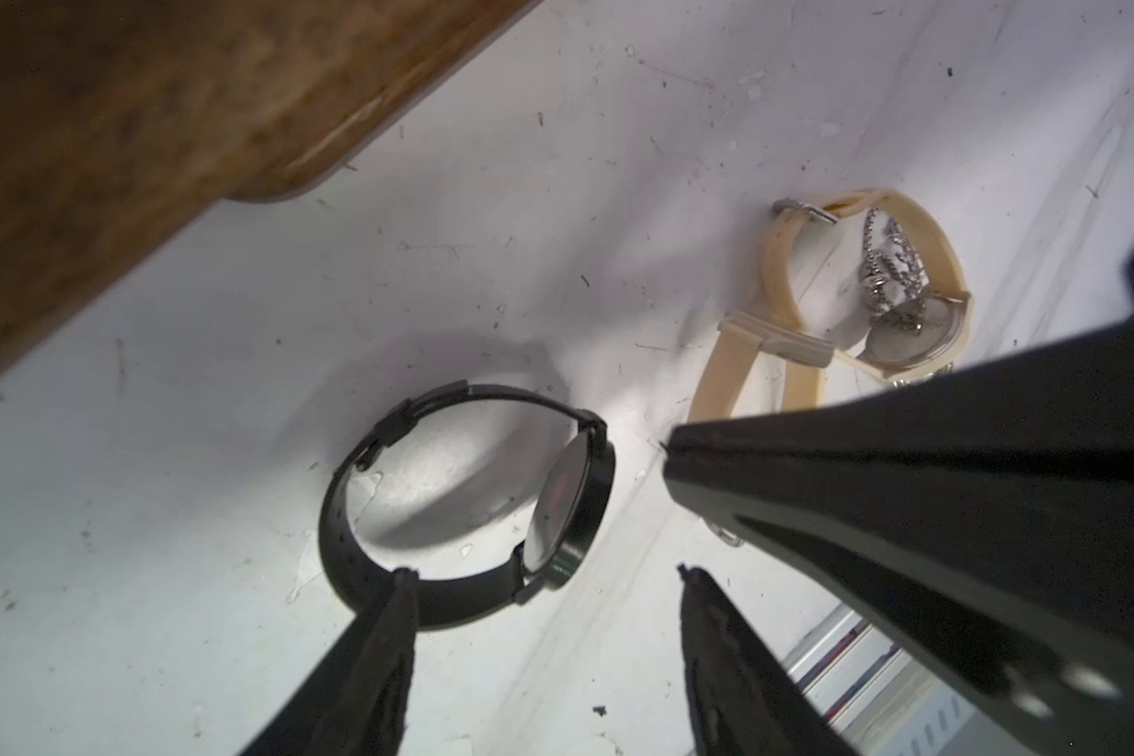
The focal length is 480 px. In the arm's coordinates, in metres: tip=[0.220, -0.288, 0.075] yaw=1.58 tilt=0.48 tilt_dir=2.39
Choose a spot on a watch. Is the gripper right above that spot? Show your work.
Watch: at (463, 604)
Going straight down, the gripper lands at: (491, 474)
Error right in the image ~ -0.012 m
Error up in the image ~ -0.028 m
Image right, in the arm's axes = (cos(yaw), sin(yaw)) = (cos(1.58), sin(1.58)) = (-0.009, 1.000)
Image up, in the arm's axes = (-sin(yaw), cos(yaw)) = (-1.000, -0.009)
Move = error right * image right + error up * image up = -0.012 * (-0.009, 1.000) + (-0.028) * (-1.000, -0.009) = (0.028, -0.012) m
Goal = tip + move = (0.220, -0.288) + (0.028, -0.012) = (0.248, -0.300) m
Distance to move = sqrt(0.028**2 + (-0.012)**2) = 0.030 m
Lined up (within 0.02 m)? 0.030 >= 0.02, so no
